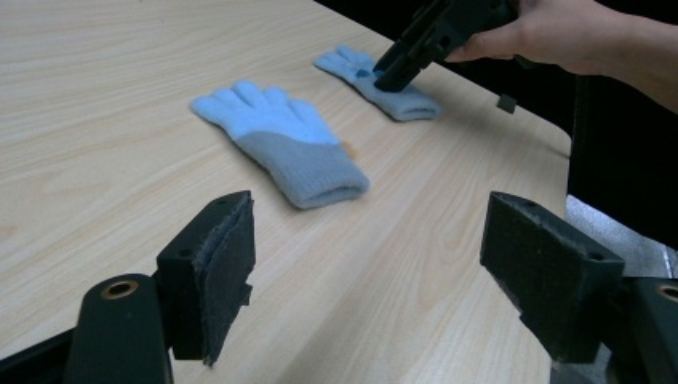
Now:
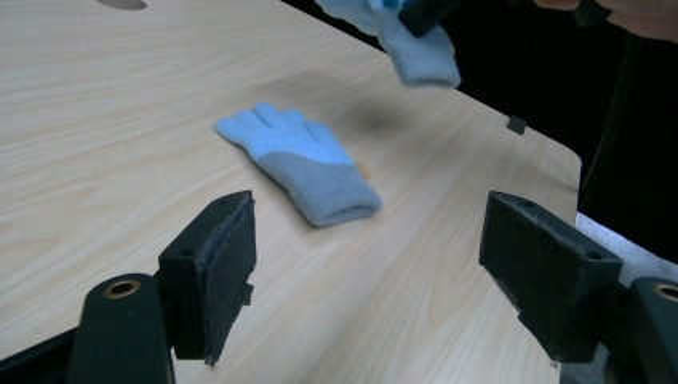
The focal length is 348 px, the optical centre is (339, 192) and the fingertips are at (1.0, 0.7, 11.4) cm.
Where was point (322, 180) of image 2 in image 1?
[306, 160]
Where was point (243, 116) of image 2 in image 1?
[222, 94]
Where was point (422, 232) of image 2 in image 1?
[412, 213]
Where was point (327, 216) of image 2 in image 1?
[311, 198]
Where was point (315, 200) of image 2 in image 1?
[299, 182]
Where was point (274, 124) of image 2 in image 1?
[255, 102]
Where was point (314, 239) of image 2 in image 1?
[298, 222]
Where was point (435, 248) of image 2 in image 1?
[425, 230]
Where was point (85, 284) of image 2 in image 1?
[46, 275]
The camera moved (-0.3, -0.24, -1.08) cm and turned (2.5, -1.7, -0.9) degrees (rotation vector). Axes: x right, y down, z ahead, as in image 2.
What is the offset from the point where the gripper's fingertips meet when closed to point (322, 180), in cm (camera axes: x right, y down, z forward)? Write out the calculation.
Same point in image 1: (306, 160)
Lens distortion: small
Without the rotation = (306, 160) rotated by (-2.5, 1.7, 0.9) degrees = (317, 175)
Shift in x = 317 - 322 = -5 px, too small to triangulate
Depth by eye ≈ 22.1 cm
Right of the camera = (x - centre x) × depth / focal length = (322 - 339) × 22.1 / 348 = -1.1 cm
Down from the camera = (y - centre y) × depth / focal length = (180 - 192) × 22.1 / 348 = -0.8 cm
From the fingertips = (right, down, depth) - fingertips = (-1.1, -0.8, 22.1) - (1.0, 0.7, 11.4) = (-2.1, -1.5, 10.7) cm
If I closed now, would that point be between the fingertips? no
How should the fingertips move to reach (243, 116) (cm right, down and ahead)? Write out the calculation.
Same point in image 1: (222, 94)
Lens distortion: small
Without the rotation = (222, 94) rotated by (-2.5, 1.7, 0.9) degrees = (236, 109)
Shift in x = 236 - 243 = -7 px, too small to triangulate
Depth by eye ≈ 27.2 cm
Right of the camera = (x - centre x) × depth / focal length = (243 - 339) × 27.2 / 348 = -7.5 cm
Down from the camera = (y - centre y) × depth / focal length = (116 - 192) × 27.2 / 348 = -5.9 cm
From the fingertips = (right, down, depth) - fingertips = (-7.5, -5.9, 27.2) - (1.0, 0.7, 11.4) = (-8.5, -6.6, 15.8) cm
If I closed now, would that point be between the fingertips? no
